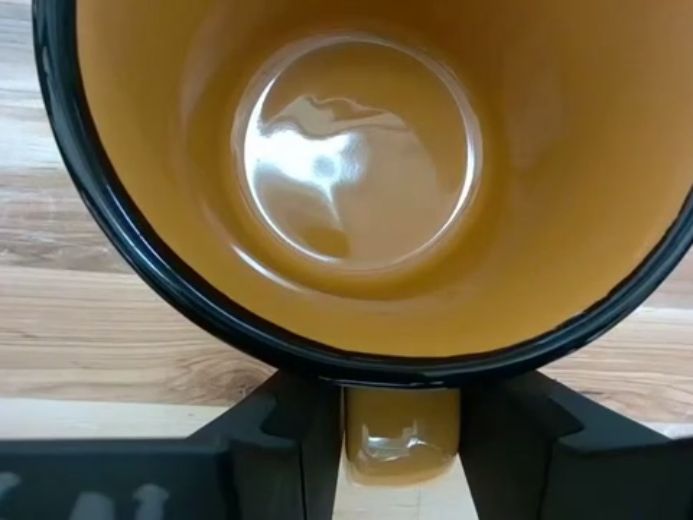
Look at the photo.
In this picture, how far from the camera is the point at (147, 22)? Its depth is about 9.6 centimetres.
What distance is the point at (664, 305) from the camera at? Roughly 18.1 centimetres from the viewpoint.
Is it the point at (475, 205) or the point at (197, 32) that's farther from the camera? The point at (475, 205) is the more distant one.
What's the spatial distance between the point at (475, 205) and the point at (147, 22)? Best guess: 9.7 centimetres.
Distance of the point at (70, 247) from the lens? It's 16.1 centimetres away.
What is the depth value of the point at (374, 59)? Estimated at 14.4 centimetres.
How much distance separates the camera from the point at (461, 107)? The camera is 14.4 centimetres from the point at (461, 107).
